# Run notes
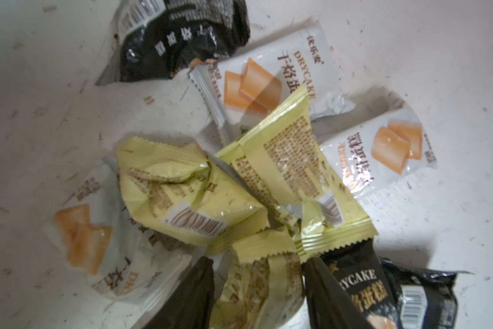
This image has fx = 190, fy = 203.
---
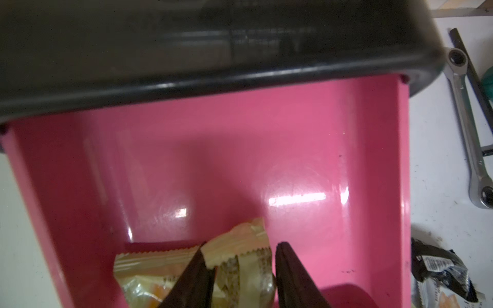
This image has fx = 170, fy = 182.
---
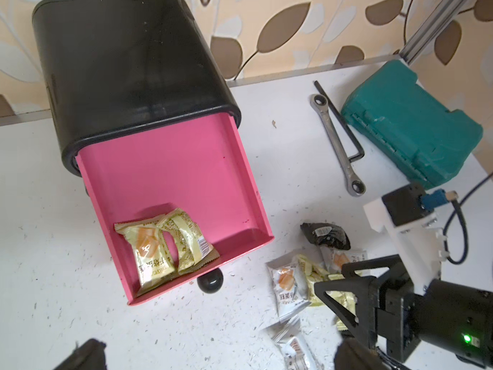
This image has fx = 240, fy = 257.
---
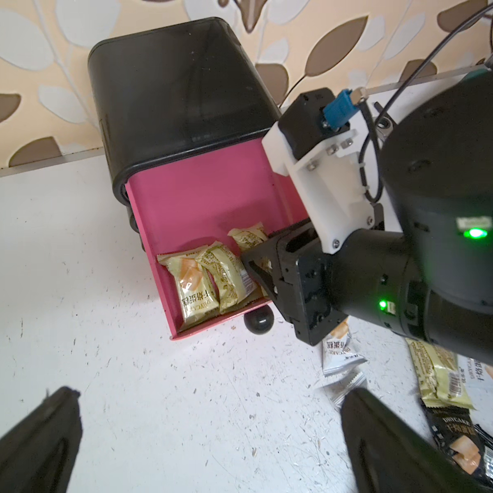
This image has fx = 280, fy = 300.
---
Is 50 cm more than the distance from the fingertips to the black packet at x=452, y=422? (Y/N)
Y
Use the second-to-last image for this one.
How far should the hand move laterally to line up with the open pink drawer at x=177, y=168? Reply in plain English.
In the left-right direction, the open pink drawer at x=177, y=168 is displaced from the claw by 5.4 cm to the left.
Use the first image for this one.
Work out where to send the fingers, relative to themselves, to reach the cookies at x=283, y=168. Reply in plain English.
The arm brings its fingertips to the cookies at x=283, y=168 by translating the gripper 1.1 cm to the right, 4.4 cm up and 1.6 cm forward.
